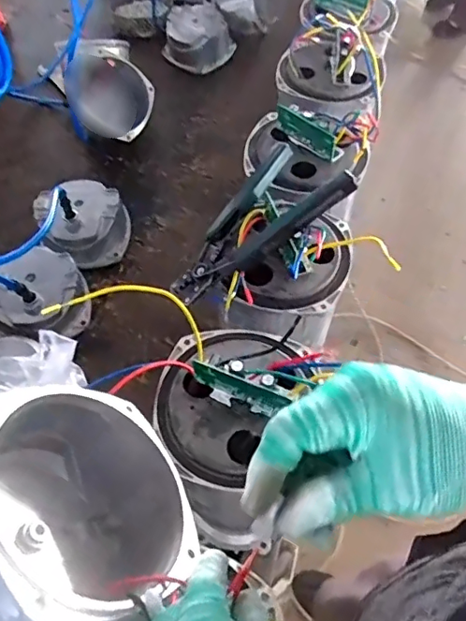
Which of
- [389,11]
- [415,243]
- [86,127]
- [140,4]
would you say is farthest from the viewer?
[415,243]

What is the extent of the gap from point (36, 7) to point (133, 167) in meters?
0.702

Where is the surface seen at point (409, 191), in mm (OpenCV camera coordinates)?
(621, -419, 1877)

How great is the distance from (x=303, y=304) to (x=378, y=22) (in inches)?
19.69

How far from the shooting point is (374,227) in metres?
1.852

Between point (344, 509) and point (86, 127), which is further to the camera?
point (86, 127)

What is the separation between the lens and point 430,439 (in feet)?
0.881

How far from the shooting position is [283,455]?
10.58 inches

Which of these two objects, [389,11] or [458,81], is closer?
[389,11]

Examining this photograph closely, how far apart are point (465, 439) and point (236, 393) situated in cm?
18.5

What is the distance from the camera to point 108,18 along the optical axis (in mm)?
1151

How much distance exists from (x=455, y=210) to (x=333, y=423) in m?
1.834

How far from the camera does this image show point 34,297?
644 millimetres

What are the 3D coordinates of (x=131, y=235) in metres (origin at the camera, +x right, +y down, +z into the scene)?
(-0.159, -0.117, 0.823)

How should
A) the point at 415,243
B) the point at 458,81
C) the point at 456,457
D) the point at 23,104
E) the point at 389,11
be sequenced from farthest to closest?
the point at 458,81
the point at 415,243
the point at 23,104
the point at 389,11
the point at 456,457

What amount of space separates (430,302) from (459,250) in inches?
8.28

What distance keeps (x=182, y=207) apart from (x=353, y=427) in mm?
679

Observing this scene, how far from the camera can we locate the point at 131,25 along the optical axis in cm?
111.4

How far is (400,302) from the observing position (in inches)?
70.34

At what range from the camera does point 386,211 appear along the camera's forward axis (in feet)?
6.122

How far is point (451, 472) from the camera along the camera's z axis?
0.876 feet

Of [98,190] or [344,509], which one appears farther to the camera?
[98,190]

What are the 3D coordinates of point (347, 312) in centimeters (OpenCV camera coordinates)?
(36.3, 0.6, 169.2)
